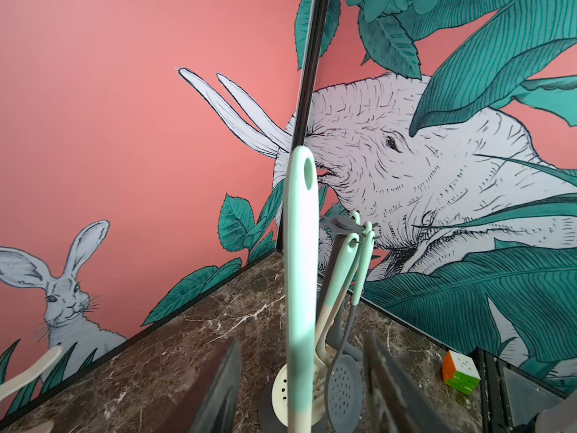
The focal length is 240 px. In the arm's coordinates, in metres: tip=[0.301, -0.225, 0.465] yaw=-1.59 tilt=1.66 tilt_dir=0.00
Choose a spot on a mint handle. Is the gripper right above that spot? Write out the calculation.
Mint handle: at (299, 262)
Where the gripper would land: below the picture
Offset right in the picture ≈ -0.007 m
Offset up in the picture ≈ -0.016 m, after correcting for the viewing angle (in raw pixels, the point is above the landing spot)
Picture right, in the arm's axes = (cos(yaw), sin(yaw)) = (cos(-1.59), sin(-1.59)) = (-0.019, -1.000)
Picture up, in the arm's axes = (-sin(yaw), cos(yaw)) = (1.000, -0.019)
Move = offset right × picture right + offset up × picture up = -0.007 × (-0.019, -1.000) + (-0.016) × (1.000, -0.019) = (-0.016, 0.007) m
Target = tip + move = (0.301, -0.225) + (-0.016, 0.007) = (0.285, -0.218) m
Distance to move = √((-0.016)² + 0.007²) = 0.017 m
Lined up (within 0.02 m)? 0.017 < 0.02, so yes
